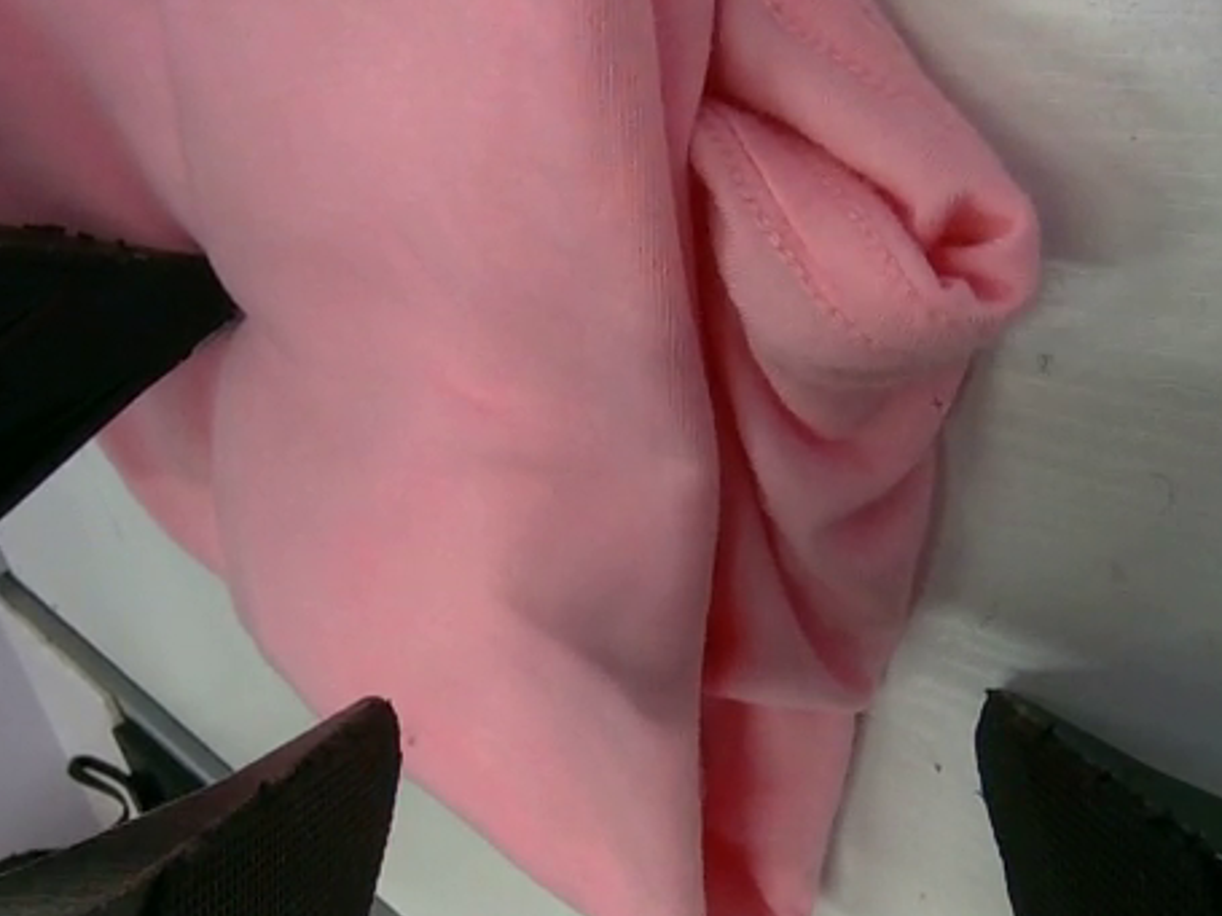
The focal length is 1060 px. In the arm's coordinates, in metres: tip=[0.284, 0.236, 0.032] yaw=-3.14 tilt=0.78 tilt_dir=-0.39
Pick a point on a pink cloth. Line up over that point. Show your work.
Pink cloth: at (613, 245)
Where the gripper would land: (694, 691)
Offset right in the image ≈ -0.008 m
Offset up in the image ≈ 0.062 m
Image right, in the arm's axes = (cos(yaw), sin(yaw)) = (cos(-3.14), sin(-3.14)) = (-1.000, -0.002)
Image up, in the arm's axes = (-sin(yaw), cos(yaw)) = (0.002, -1.000)
Move = offset right × image right + offset up × image up = -0.008 × (-1.000, -0.002) + 0.062 × (0.002, -1.000) = (0.008, -0.062) m
New position = tip + move = (0.284, 0.236) + (0.008, -0.062) = (0.292, 0.174) m
Length of the move = √(0.008² + (-0.062)²) = 0.063 m
Lined up already (within 0.02 m)? 0.063 ≥ 0.02, so no
